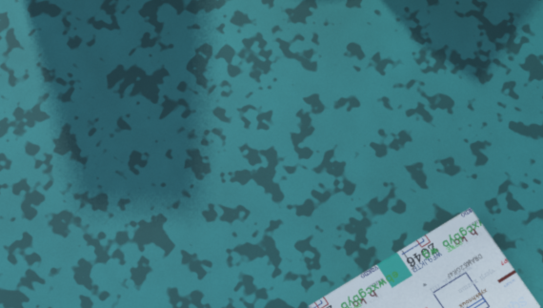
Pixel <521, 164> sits 0.572 m from the camera.
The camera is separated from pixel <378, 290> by 0.521 m.
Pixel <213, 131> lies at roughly 0.573 m from the camera.
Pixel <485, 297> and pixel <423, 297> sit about 0.025 m from each other.
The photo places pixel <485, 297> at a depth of 0.521 m.
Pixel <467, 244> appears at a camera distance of 0.529 m.
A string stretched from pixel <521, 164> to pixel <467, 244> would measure 0.063 m.
